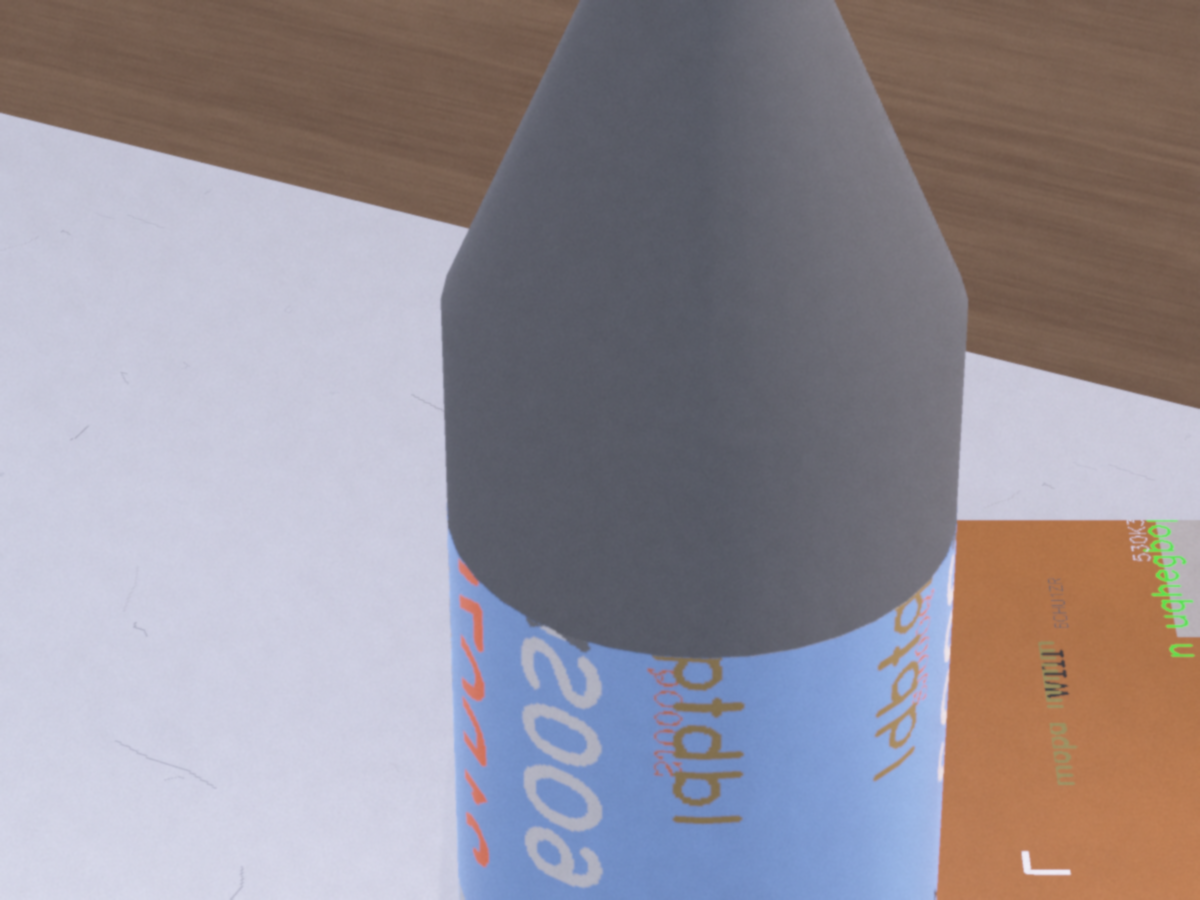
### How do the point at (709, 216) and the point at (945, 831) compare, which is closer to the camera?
the point at (709, 216)

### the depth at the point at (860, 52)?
approx. 125.0 cm

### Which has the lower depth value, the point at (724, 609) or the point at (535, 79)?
the point at (724, 609)

